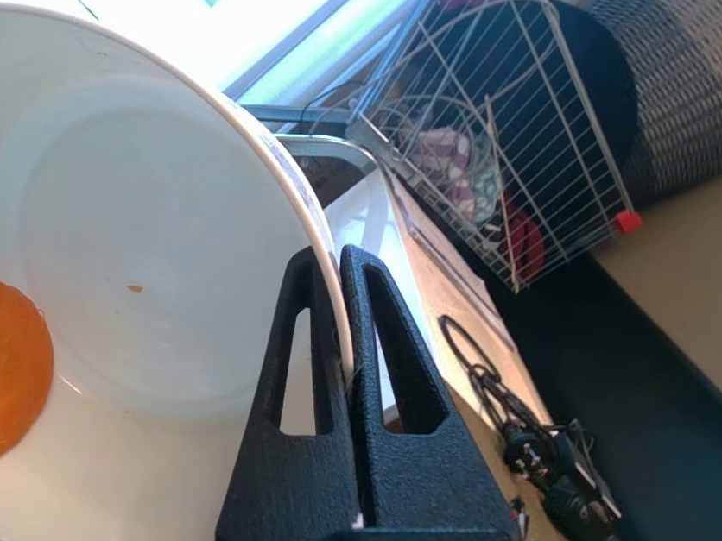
farther from camera (pixel (89,458) vs pixel (550,230))	Pixel (550,230)
farther from camera (pixel (485,24) vs pixel (98,172))	Pixel (485,24)
farther from camera (pixel (653,355) vs pixel (198,314))	Pixel (653,355)
